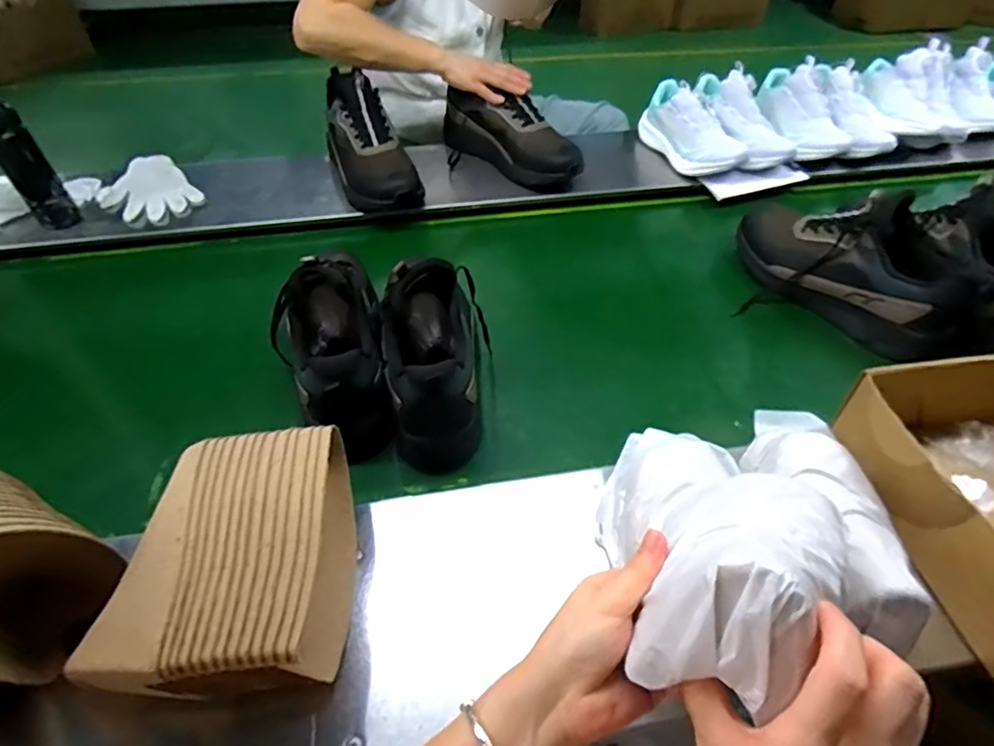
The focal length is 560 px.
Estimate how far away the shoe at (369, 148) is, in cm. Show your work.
Opposite edges: (331, 68), (402, 209)
Real size parallel to the image plane ≈ 27.7 cm
Size in the image = √((402 − 331)² + (209 − 68)²) = 158 px
Distance = focal length × real size / size in the image = 560 × 27.7 / 158 = 98.2 cm
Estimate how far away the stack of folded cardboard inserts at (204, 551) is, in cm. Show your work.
Opposite edges: (68, 659), (341, 659)
Real size parallel to the image plane ≈ 22.3 cm
Size in the image = 341 − 68 = 273 px
Distance = focal length × real size / size in the image = 560 × 22.3 / 273 = 45.7 cm
